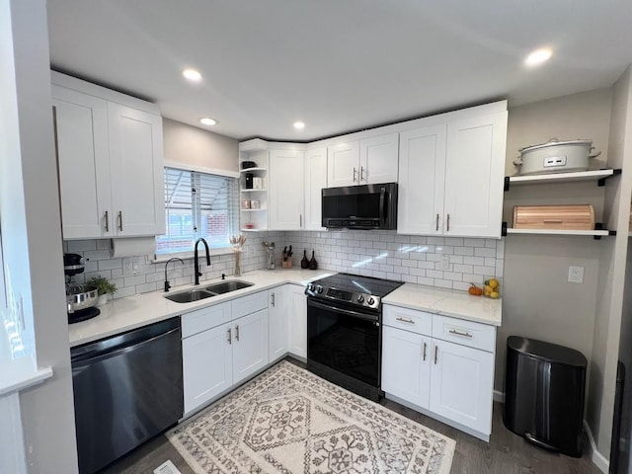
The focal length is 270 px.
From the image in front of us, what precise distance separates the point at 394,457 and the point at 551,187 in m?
2.28

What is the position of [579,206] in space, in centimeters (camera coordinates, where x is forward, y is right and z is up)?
(186, 184, 21)

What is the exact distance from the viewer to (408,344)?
216 centimetres

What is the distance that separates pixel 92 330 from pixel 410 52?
2.43 metres

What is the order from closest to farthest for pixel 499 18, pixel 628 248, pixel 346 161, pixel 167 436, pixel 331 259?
1. pixel 499 18
2. pixel 628 248
3. pixel 167 436
4. pixel 346 161
5. pixel 331 259

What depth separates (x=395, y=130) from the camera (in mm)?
2467

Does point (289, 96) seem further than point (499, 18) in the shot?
Yes

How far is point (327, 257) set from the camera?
11.1 feet

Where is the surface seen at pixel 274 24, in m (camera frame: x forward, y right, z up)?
(1.26, -0.20, 1.01)

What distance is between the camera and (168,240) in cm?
256

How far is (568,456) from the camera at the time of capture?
1.79m

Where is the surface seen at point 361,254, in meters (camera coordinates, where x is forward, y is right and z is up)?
(3.09, 0.53, -0.20)

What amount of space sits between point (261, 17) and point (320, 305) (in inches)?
86.9

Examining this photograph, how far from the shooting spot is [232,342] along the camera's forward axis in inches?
92.7

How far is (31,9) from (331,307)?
95.6 inches

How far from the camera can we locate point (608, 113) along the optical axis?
73.4 inches

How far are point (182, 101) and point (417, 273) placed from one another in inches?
103

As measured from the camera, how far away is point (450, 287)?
2.53 metres

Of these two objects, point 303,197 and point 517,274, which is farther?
point 303,197

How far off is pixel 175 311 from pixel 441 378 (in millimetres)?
2051

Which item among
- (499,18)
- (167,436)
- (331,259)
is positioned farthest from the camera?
(331,259)

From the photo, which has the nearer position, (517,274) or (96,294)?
(96,294)

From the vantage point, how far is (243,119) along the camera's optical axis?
2.48 m
